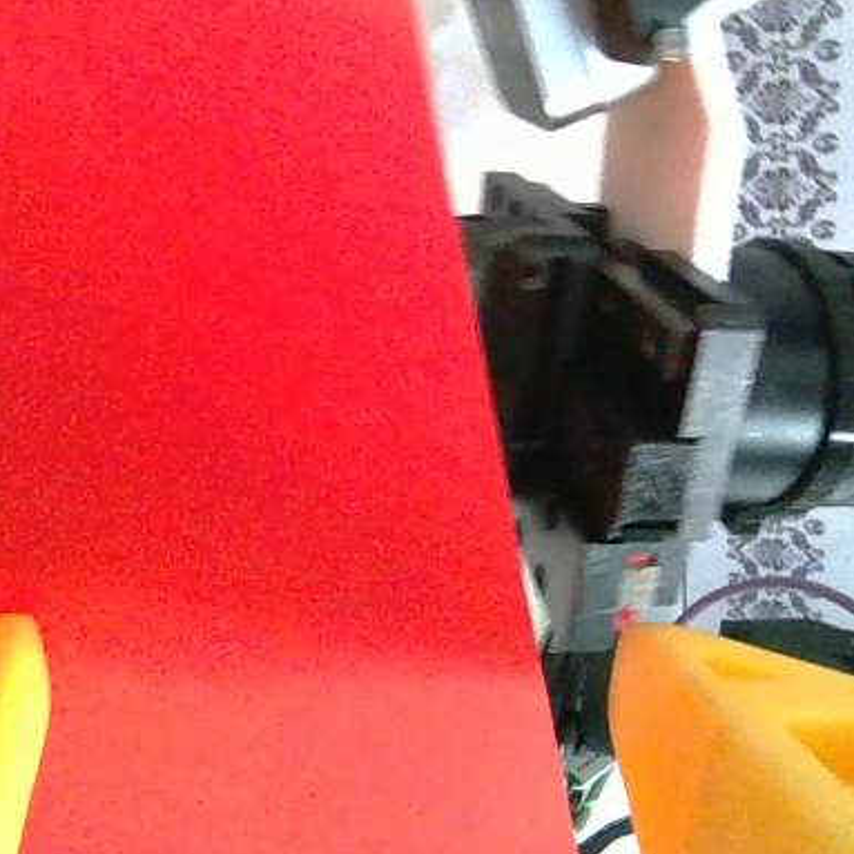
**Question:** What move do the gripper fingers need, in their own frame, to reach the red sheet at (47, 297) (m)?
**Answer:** 0.03 metres to the left, then 0.04 metres up, then 0.01 metres forward

